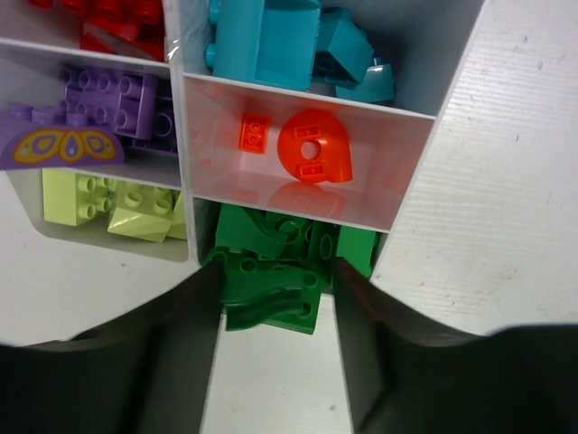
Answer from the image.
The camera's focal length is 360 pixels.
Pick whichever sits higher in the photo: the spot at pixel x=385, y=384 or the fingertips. The fingertips are higher in the photo.
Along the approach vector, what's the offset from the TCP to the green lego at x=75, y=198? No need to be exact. In the gripper's forward direction, the gap from the tips to the green lego at x=75, y=198 measures 0.05 metres.
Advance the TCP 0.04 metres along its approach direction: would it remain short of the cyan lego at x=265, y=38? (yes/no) yes
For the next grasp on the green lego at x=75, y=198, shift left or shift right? Measured against the claw, the green lego at x=75, y=198 lies left.
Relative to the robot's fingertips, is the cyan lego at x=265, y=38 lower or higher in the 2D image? In the 2D image, the cyan lego at x=265, y=38 appears higher than the robot's fingertips.
